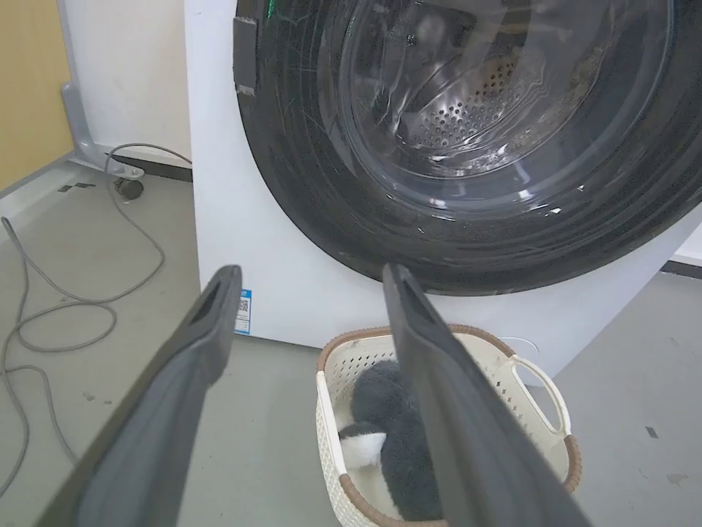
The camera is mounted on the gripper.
I'm trying to figure out how much farther back the spot at pixel <91, 356> is than the perforated steel drum near <476, 110>. Any idea (inches)? Just the number.
5.2
How far is the perforated steel drum near <476, 110> located from the spot at pixel <368, 364> (inches)? Just the number.
14.5
The spot at pixel <136, 66> vs the spot at pixel <368, 364>: is the first one nearer the camera?
No
How far is the spot at pixel <568, 75> to the spot at pixel <390, 99> (inches)? Just the number.
7.4
How far from the spot at pixel <136, 66> is the spot at pixel <287, 96> (inches)? Just the number.
29.6
Verify: the spot at pixel <568, 75> has smaller depth from the camera than the spot at pixel <45, 197>.
Yes
Tell me which of the spot at pixel <287, 96> and the spot at pixel <390, 99> sits nearer to the lens.
spot at pixel <287, 96>
